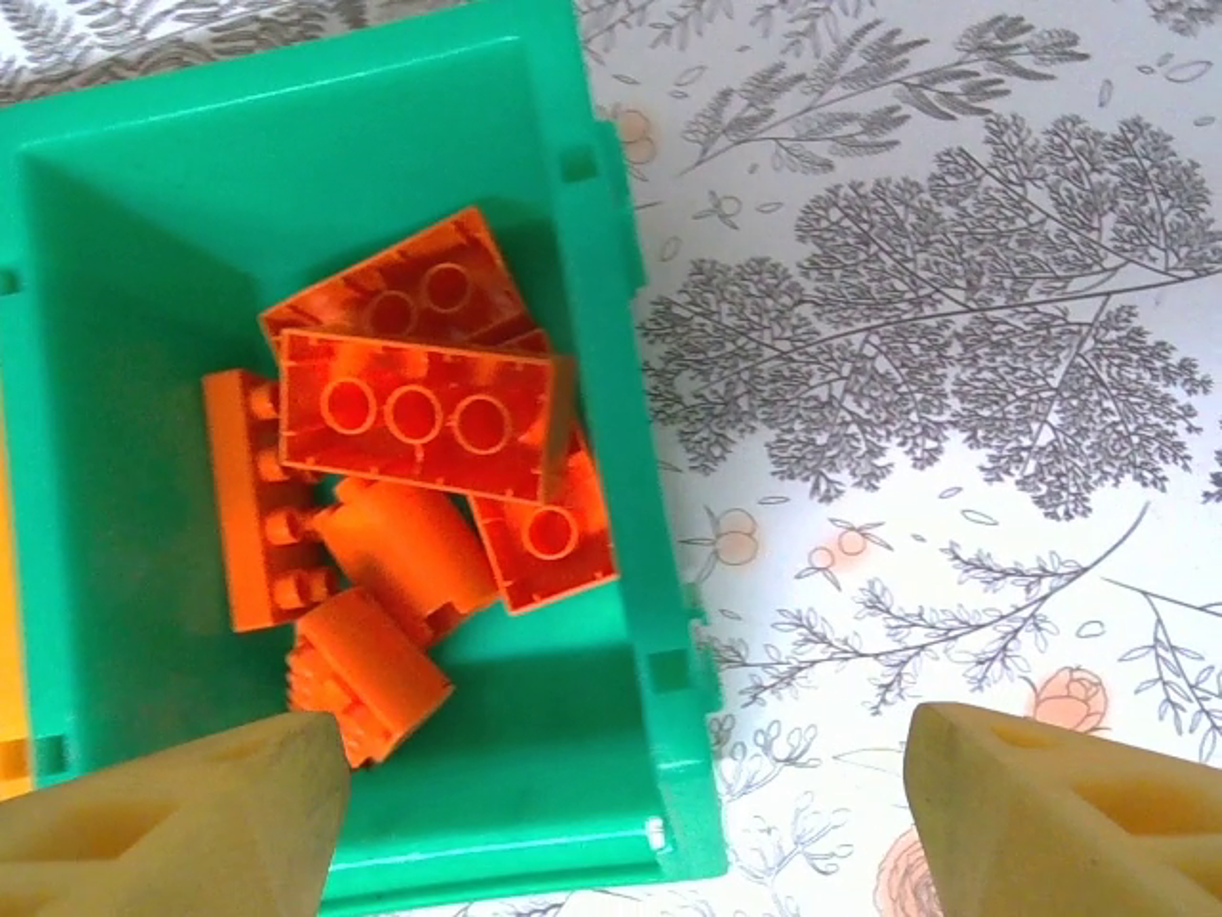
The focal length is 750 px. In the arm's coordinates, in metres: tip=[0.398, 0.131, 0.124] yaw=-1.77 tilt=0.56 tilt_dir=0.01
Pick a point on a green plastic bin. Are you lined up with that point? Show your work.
Green plastic bin: pixel (172, 201)
Going straight down, the gripper lands at: (648, 691)
Gap right in the picture ≈ -0.106 m
Gap up in the picture ≈ 0.102 m
Picture right, in the arm's axes = (cos(yaw), sin(yaw)) = (cos(-1.77), sin(-1.77)) = (-0.198, -0.980)
Picture up, in the arm's axes = (-sin(yaw), cos(yaw)) = (0.980, -0.198)
Move = gap right * picture right + gap up * picture up = -0.106 * (-0.198, -0.980) + 0.102 * (0.980, -0.198) = (0.121, 0.084) m
Goal = tip + move = (0.398, 0.131) + (0.121, 0.084) = (0.519, 0.215) m
Distance to move = sqrt(0.121^2 + 0.084^2) = 0.147 m
Lined up (within 0.02 m)? 0.147 >= 0.02, so no
